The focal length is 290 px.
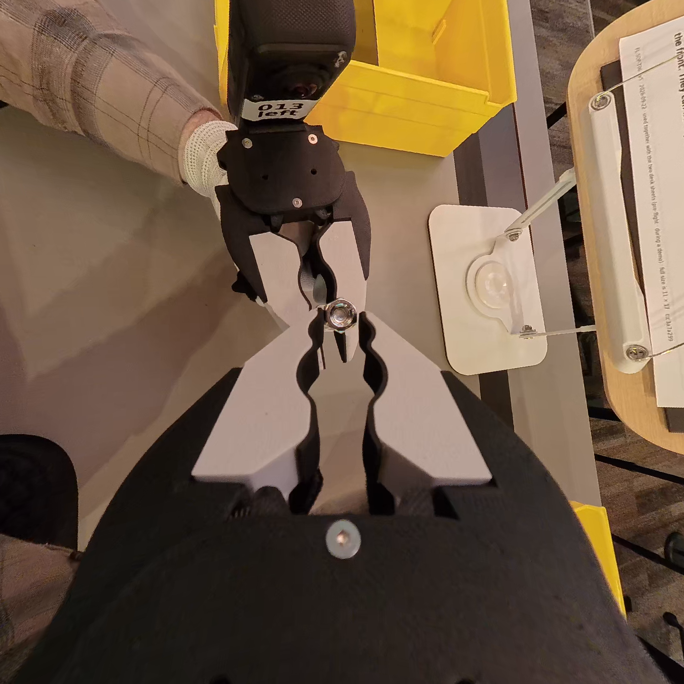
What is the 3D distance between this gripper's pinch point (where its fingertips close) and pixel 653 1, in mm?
344

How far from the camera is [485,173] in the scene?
412 mm

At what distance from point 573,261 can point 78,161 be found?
101.25 inches

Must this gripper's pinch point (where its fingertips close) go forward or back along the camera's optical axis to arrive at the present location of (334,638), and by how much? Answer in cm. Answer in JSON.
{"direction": "back", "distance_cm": 11.3}

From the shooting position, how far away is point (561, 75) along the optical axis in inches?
84.11

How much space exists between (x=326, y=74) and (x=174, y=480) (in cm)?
15.5

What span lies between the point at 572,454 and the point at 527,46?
0.637 metres

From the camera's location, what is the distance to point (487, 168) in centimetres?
41.4

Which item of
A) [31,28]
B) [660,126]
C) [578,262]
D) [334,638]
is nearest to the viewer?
[334,638]

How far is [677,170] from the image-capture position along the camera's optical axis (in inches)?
8.16

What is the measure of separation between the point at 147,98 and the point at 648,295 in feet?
1.252

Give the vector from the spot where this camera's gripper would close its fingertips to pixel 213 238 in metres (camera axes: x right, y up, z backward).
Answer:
(-0.134, 0.093, -0.148)

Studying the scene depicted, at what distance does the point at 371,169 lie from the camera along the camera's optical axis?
361mm

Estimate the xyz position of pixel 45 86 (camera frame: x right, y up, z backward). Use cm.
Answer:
(-19.9, 17.2, -19.3)

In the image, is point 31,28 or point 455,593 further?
point 31,28

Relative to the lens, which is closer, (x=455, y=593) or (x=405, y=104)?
(x=455, y=593)

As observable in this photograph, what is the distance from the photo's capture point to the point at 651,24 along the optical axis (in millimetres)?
217

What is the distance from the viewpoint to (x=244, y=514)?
0.205ft

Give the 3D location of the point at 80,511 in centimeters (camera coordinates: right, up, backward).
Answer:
(-22.7, -14.8, -24.9)

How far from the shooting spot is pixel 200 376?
286 millimetres

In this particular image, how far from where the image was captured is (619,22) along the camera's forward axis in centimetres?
22.7

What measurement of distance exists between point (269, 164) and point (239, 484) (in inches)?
6.93

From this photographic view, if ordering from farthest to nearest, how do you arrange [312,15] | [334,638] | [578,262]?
[578,262] > [312,15] > [334,638]

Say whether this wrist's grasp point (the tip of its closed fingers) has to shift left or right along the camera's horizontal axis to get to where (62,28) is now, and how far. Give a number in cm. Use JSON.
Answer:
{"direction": "left", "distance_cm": 17.5}

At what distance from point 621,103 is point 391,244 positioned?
0.708ft

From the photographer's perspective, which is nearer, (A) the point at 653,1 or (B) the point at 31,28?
(B) the point at 31,28

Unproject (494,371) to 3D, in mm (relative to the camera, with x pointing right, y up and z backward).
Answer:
(205, -40, -384)
